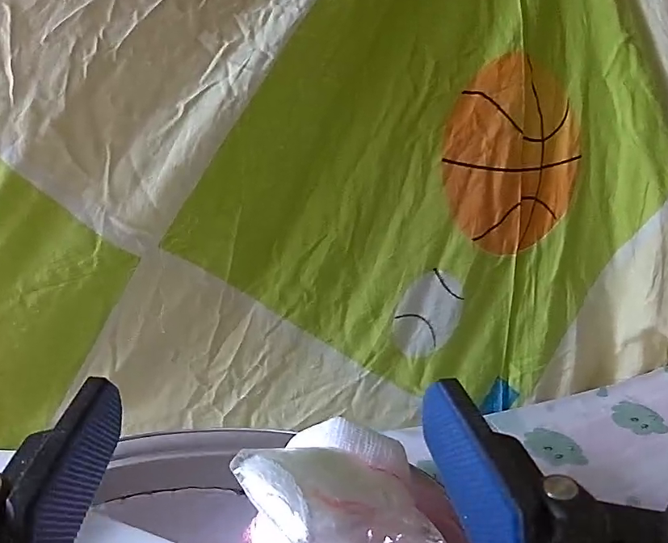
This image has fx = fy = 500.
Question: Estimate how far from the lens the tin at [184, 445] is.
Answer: 29.6 cm

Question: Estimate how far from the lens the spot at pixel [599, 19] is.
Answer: 36.4 cm

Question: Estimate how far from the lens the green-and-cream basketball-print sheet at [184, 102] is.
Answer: 32.7 cm

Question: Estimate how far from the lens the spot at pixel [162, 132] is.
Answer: 32.8 cm

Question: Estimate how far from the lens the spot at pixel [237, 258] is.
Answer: 37.2 cm

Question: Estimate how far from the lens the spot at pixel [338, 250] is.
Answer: 38.5 cm

